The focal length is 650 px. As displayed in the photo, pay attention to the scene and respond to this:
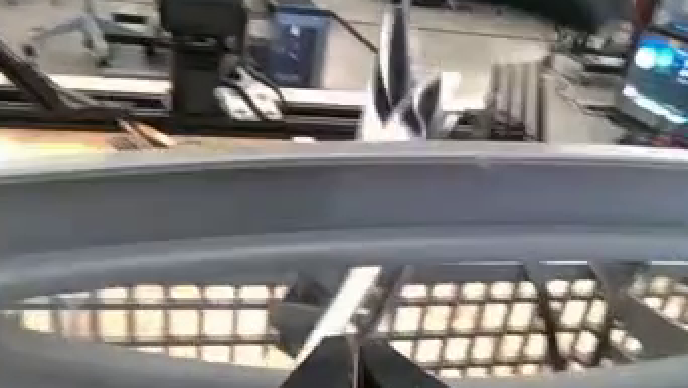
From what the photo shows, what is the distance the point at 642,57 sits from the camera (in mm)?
3397

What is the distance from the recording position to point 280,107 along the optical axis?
2.340ft

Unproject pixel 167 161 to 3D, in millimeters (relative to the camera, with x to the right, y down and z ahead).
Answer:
(-25, -4, 92)

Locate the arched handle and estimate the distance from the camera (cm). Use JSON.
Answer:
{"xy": [357, 198], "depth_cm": 10.2}

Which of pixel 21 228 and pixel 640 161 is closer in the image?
pixel 21 228

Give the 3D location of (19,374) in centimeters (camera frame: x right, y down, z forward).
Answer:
(-5.3, 2.9, 10.1)

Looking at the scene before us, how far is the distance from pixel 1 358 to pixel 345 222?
59mm

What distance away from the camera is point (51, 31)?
10.749 feet

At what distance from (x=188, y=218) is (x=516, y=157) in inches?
2.04

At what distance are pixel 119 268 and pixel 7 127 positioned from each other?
0.59 metres

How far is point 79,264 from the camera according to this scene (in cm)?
9.3

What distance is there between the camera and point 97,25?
335.9 cm

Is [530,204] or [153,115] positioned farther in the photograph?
[153,115]

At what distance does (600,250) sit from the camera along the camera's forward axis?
11.8cm

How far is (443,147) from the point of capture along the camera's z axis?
0.10 meters

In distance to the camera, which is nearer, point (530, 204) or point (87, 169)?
point (87, 169)

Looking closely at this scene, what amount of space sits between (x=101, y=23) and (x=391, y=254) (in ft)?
11.92

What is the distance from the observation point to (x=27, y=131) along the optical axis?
1.995ft
